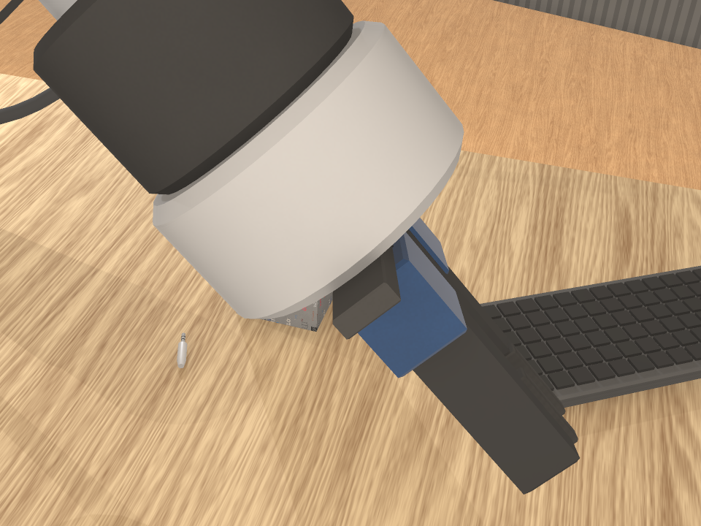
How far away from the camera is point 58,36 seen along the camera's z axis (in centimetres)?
20.0

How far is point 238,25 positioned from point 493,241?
2.439 ft

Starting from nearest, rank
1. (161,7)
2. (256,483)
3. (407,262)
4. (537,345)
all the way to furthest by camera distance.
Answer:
(161,7)
(407,262)
(256,483)
(537,345)

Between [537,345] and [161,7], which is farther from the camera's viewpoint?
[537,345]

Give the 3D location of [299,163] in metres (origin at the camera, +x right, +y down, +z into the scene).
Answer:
(-0.011, -0.022, 0.203)

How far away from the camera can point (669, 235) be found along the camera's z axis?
0.949 m

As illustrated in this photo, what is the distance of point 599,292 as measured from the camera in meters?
0.832

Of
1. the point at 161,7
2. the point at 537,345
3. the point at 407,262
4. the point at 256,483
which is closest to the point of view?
the point at 161,7

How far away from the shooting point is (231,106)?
0.664 ft

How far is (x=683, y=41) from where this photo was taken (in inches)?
141.02

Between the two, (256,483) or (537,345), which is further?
(537,345)

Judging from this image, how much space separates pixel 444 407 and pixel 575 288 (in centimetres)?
20.0

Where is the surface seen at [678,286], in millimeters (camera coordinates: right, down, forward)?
(309, 22, 851)

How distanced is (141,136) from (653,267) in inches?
30.51

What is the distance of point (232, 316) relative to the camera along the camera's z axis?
0.802 m

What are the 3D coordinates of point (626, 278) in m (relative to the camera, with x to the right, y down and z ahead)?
(0.262, 0.015, 0.857)

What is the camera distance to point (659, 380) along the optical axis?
2.455 ft

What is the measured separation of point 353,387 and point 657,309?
292 mm

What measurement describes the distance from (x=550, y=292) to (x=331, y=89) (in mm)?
660

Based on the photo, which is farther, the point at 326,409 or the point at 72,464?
the point at 326,409

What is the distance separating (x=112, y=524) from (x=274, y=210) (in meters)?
0.474

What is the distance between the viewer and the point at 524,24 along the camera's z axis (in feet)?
12.080

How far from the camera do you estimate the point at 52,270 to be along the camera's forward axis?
843mm
